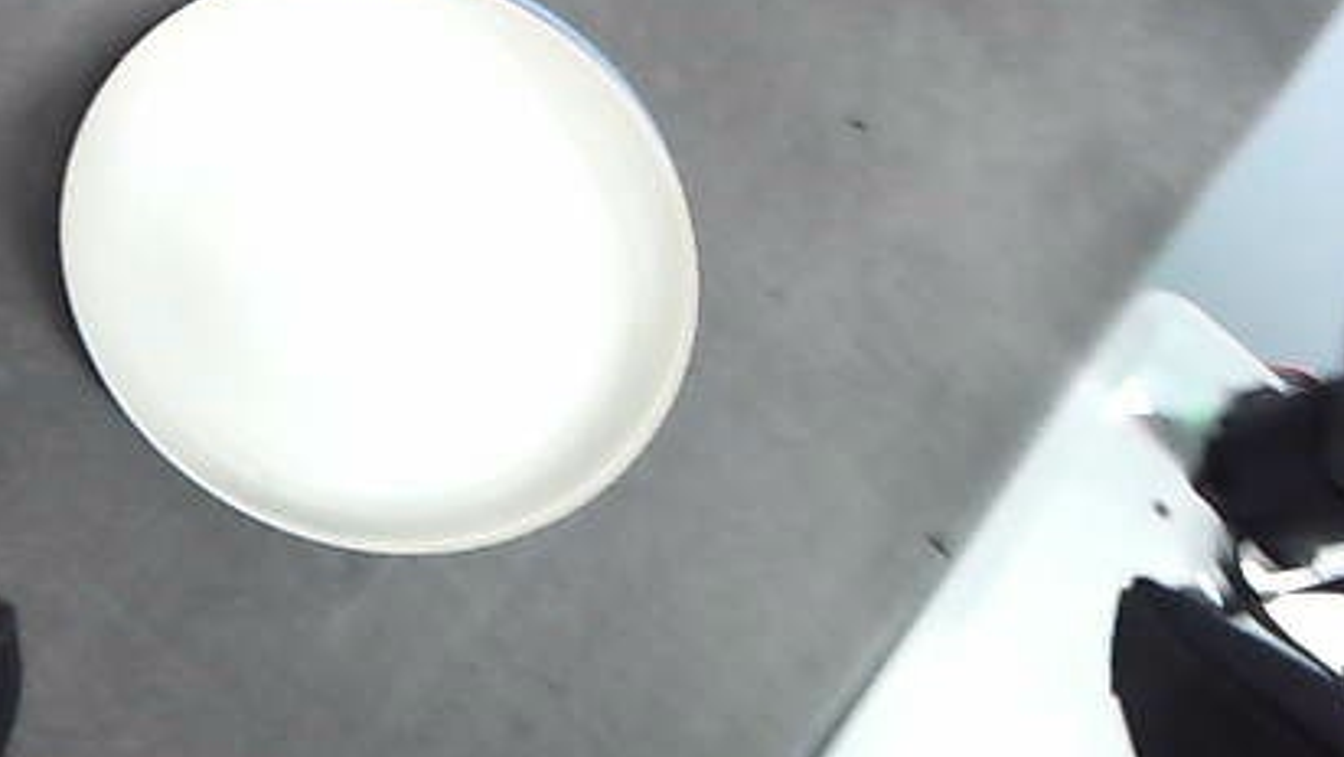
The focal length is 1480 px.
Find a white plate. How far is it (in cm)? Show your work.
Pixel: (376, 249)
Edges: (60, 254), (696, 254)
Apparent size = 696 - 60 = 636 px
Actual size ≈ 20.6 cm
Depth = focal length * actual size / apparent size = 1480 * 20.6 / 636 = 47.9 cm
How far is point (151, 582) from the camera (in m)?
0.45
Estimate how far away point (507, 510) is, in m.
0.47
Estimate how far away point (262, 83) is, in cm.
49.3
